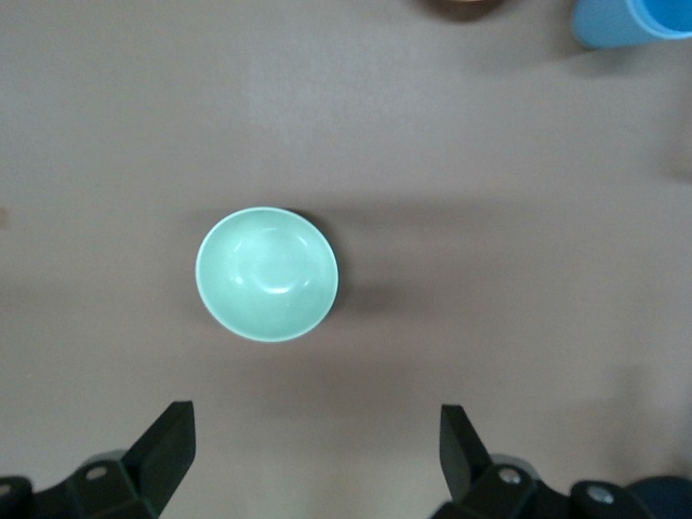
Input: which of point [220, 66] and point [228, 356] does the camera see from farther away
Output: Point [228, 356]
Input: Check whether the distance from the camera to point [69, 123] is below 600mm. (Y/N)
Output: Y
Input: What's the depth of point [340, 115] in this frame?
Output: 402mm
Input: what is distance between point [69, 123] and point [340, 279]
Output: 312mm
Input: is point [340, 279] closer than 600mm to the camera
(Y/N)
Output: Y
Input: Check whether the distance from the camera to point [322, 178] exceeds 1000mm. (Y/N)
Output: N
